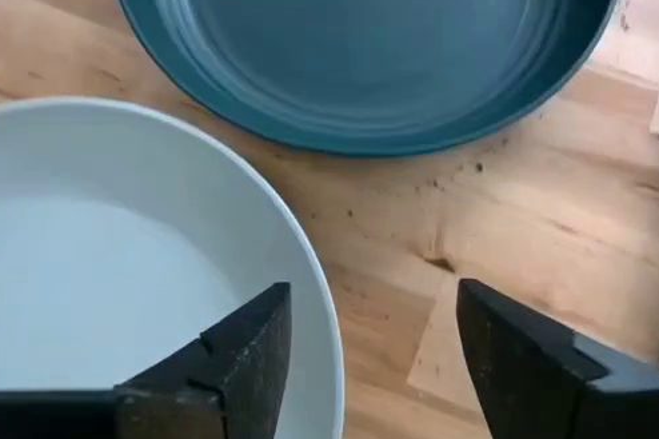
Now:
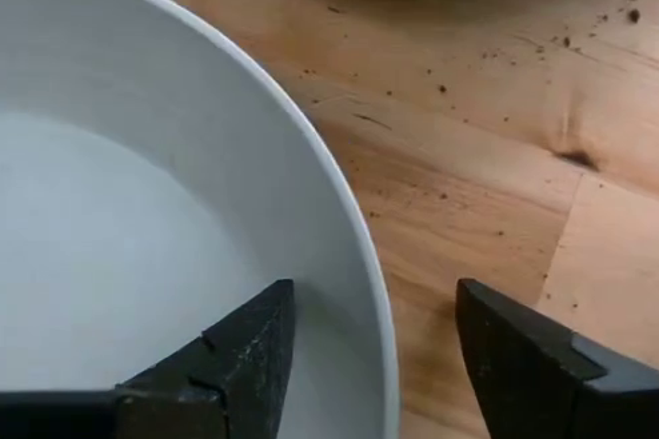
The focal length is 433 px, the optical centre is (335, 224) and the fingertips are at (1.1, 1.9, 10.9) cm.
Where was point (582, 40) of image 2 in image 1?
[445, 183]
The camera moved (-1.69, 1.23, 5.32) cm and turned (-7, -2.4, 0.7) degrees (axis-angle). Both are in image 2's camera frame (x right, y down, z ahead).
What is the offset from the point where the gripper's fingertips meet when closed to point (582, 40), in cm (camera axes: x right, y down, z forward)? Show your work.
Match in image 1: (445, 183)
Lens distortion: small
With the camera's turn undone = (445, 183) rotated by (7, 2.4, -0.7) degrees = (466, 126)
Disparity in x = 466 - 582 = -116 px
Pixels from centre = 466 - 335 = 131 px
Depth = (focal length × move right - pixels from centre × move ahead) / disparity = (433 × (-1.69) - 131 × 5.32) / (-116) = (-731.77 - 696.92) / (-116) = -1428.69 / (-116) = 12.3 cm
Right of the camera = (x - centre x) × depth / focal length = (582 - 335) × 12.3 / 433 = 7.0 cm
Down from the camera = (y - centre y) × depth / focal length = (40 - 224) × 12.3 / 433 = -5.2 cm
Offset = (right, down, depth) - fingertips = (7.0, -5.2, 12.3) - (1.1, 1.9, 10.9) = (5.9, -7.1, 1.4) cm
Would the fingertips close on that exact spot? no
